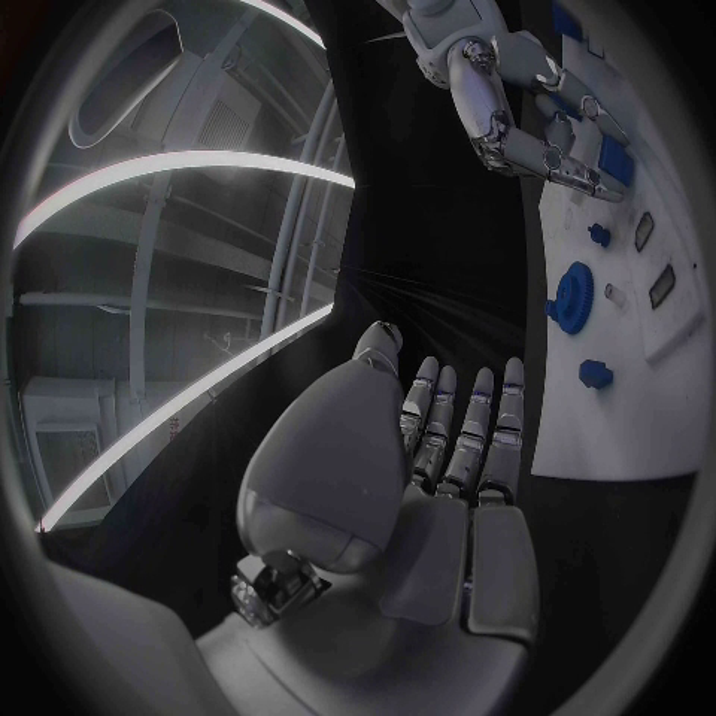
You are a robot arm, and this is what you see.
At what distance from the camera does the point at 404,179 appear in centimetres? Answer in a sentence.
Judging by eye, the point at 404,179 is 115.7 cm from the camera.
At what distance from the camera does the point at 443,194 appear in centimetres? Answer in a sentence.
Judging by eye, the point at 443,194 is 104.5 cm from the camera.
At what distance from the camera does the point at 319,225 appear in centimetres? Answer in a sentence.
Judging by eye, the point at 319,225 is 283.9 cm from the camera.
